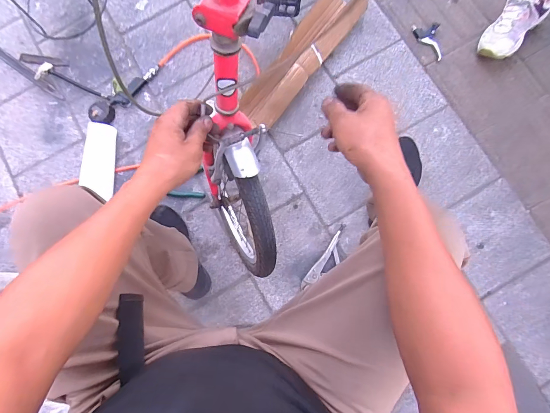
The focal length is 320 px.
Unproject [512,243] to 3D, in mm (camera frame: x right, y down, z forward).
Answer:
(631, 98, 846)

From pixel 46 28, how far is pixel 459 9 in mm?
1307

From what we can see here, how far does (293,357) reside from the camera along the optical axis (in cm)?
45.2

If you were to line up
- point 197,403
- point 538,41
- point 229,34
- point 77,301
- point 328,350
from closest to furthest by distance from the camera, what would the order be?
1. point 197,403
2. point 77,301
3. point 229,34
4. point 328,350
5. point 538,41

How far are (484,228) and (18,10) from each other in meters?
1.592

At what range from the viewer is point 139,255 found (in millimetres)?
535

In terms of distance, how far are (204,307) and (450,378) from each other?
69.7 centimetres

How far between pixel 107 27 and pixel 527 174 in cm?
130.8

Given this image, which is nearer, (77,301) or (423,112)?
(77,301)

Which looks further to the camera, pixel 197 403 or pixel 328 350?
pixel 328 350

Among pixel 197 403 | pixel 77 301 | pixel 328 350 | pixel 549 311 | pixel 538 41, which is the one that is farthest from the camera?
pixel 538 41

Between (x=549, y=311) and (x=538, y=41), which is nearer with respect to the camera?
(x=549, y=311)

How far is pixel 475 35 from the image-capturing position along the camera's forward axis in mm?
918

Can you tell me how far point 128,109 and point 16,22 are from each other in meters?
0.501

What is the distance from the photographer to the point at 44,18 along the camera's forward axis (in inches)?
41.52

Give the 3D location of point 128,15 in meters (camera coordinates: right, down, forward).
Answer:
(-0.474, -0.618, 1.027)

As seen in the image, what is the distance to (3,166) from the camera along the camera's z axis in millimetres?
973

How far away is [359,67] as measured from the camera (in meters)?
0.950

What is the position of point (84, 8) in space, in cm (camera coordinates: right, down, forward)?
(-61.4, -63.8, 102.5)

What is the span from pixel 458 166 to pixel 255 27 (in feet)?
2.481

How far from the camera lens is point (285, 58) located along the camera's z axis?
3.012 feet

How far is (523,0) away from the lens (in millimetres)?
812

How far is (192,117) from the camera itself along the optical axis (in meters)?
0.468
